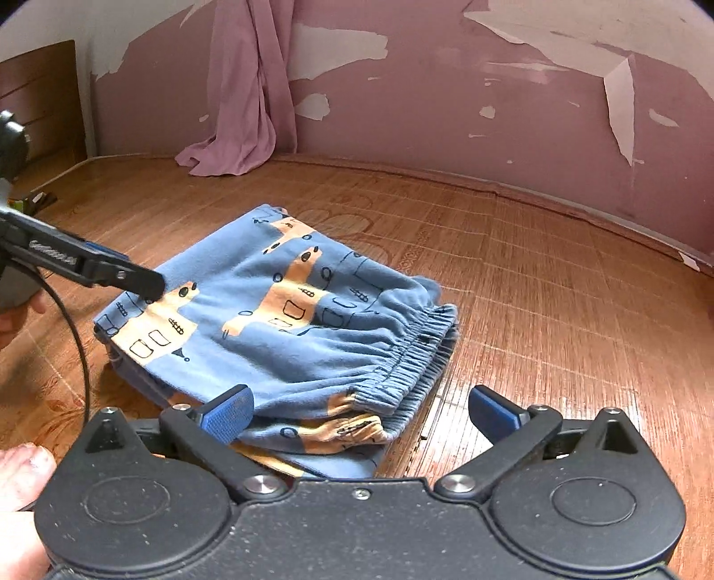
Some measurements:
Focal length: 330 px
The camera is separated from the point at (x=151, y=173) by 23.5 in.
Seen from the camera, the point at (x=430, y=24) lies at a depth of 16.4 in.
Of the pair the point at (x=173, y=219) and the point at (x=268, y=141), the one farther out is the point at (x=268, y=141).
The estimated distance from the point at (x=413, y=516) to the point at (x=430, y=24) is 25.7 in.
